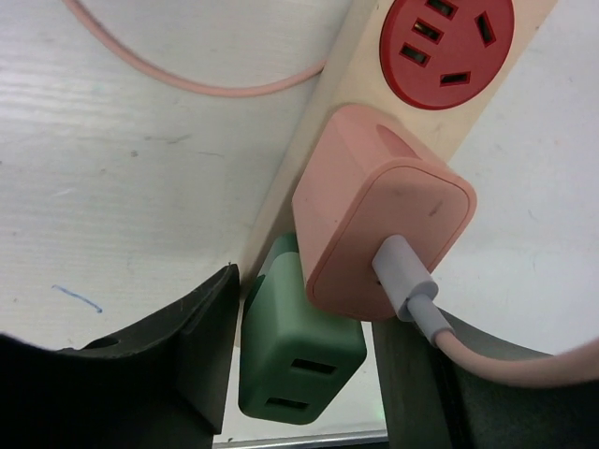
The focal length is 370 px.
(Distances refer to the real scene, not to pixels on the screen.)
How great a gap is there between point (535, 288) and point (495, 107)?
0.124 m

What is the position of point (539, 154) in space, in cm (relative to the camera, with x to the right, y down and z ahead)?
(10.5, -3.4, 16.4)

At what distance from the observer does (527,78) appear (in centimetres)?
14.3

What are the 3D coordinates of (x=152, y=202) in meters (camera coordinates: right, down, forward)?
(-0.062, -0.011, 0.146)

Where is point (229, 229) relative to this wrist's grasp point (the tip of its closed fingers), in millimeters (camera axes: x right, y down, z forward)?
(-32, -18, 9)

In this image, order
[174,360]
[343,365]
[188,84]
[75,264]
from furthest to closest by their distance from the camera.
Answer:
[75,264] → [188,84] → [343,365] → [174,360]

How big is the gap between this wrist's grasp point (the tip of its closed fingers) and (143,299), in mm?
80

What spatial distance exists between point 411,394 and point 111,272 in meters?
0.133

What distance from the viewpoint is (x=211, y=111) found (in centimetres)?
13.1

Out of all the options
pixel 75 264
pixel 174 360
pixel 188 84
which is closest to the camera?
pixel 174 360

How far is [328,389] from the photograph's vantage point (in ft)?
0.359

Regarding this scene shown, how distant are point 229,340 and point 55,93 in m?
0.101

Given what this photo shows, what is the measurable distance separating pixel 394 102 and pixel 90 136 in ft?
0.345

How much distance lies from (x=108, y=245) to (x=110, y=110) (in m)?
0.057

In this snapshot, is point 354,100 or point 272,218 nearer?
point 354,100

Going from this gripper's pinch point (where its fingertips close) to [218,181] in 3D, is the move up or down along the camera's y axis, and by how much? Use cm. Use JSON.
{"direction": "up", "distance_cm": 3.7}

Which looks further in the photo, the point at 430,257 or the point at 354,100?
the point at 354,100

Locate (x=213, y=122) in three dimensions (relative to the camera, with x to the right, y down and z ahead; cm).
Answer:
(-3.4, -3.9, 13.3)

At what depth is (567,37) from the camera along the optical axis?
0.137m

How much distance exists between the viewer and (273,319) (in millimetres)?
104

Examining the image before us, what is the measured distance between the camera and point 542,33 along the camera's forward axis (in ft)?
0.441

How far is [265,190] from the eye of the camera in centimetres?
15.1

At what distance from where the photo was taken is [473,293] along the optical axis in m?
0.208

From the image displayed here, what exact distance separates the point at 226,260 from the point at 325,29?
0.102 meters

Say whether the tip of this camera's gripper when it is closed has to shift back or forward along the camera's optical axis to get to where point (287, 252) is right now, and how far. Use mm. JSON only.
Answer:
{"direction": "back", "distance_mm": 24}

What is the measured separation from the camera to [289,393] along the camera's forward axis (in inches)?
4.27
